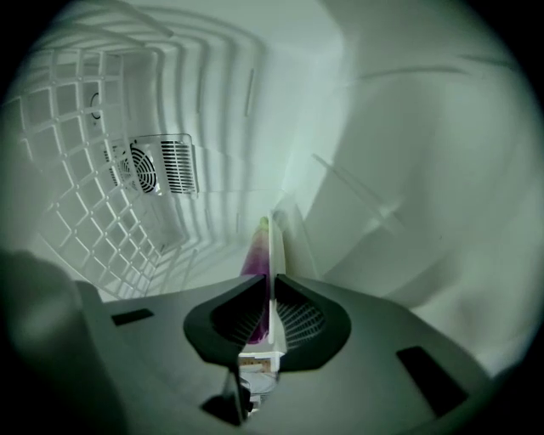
- excess range of the point at (172, 250) relative to the point at (269, 285): 13.6 cm.
- the point at (216, 177) distance to camera: 18.0 cm.
- the point at (289, 167) depth from viewpoint: 17.0 cm.
- Distance (the point at (259, 215), the point at (269, 285)): 14.0 cm.
- 3D dist the point at (277, 166) to the point at (207, 262): 23.1 cm.
- range to the point at (259, 215): 23.0 cm.
- camera-to-point at (207, 262) distance: 24.6 cm.
- the point at (277, 166) distance to camera: 17.2 cm.
